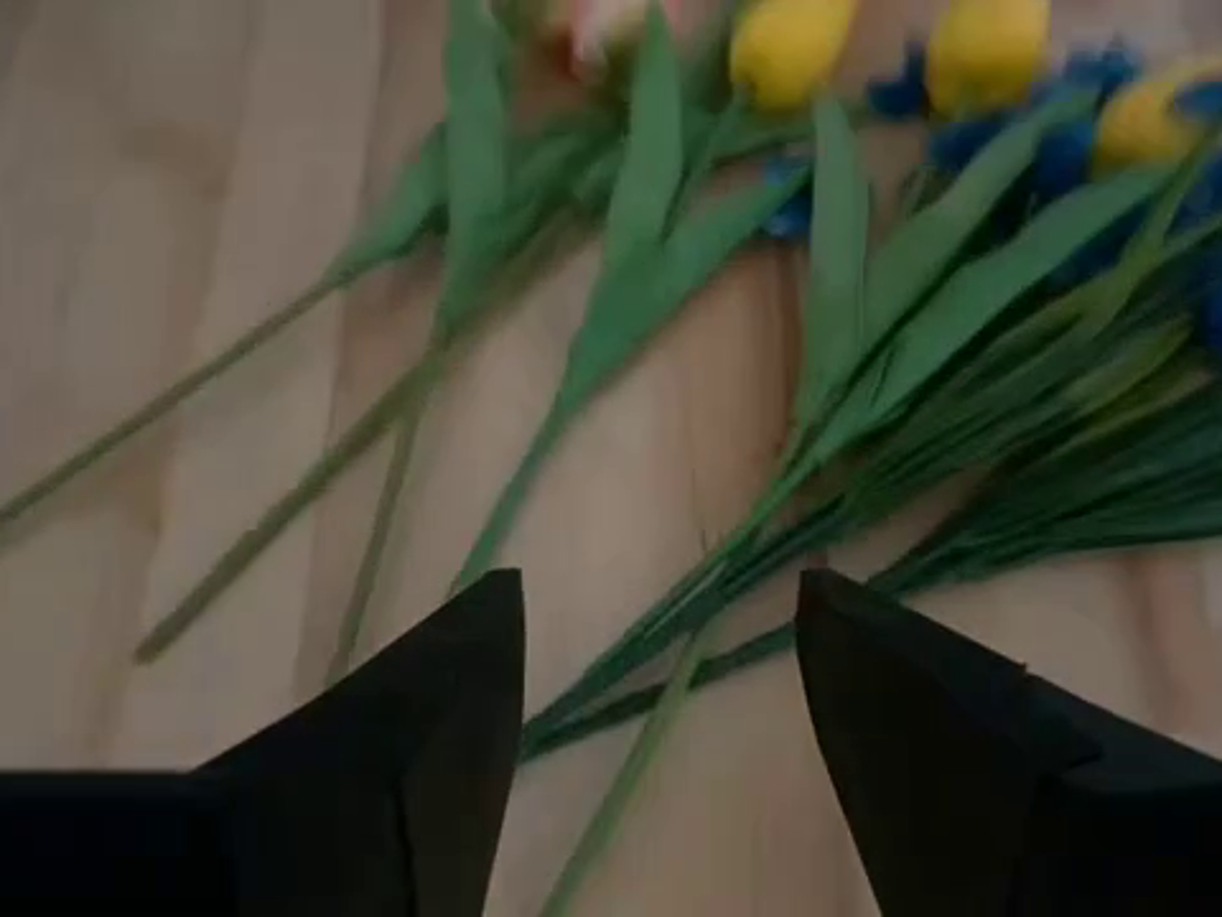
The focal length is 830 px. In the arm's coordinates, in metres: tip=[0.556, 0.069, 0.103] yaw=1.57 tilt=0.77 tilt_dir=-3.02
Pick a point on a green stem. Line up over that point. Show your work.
Green stem: at (411, 385)
Spot straight below the gripper: (682, 702)
Offset right in the picture ≈ -0.073 m
Offset up in the picture ≈ 0.088 m
Picture right, in the arm's axes = (cos(yaw), sin(yaw)) = (cos(1.57), sin(1.57)) = (0.001, 1.000)
Picture up, in the arm's axes = (-sin(yaw), cos(yaw)) = (-1.000, 0.001)
Move = offset right × picture right + offset up × picture up = -0.073 × (0.001, 1.000) + 0.088 × (-1.000, 0.001) = (-0.088, -0.073) m
New position = tip + move = (0.556, 0.069) + (-0.088, -0.073) = (0.468, -0.004) m
Distance to move = √((-0.088)² + (-0.073)²) = 0.114 m
Lined up before moving (within 0.02 m)? 0.114 ≥ 0.02, so no
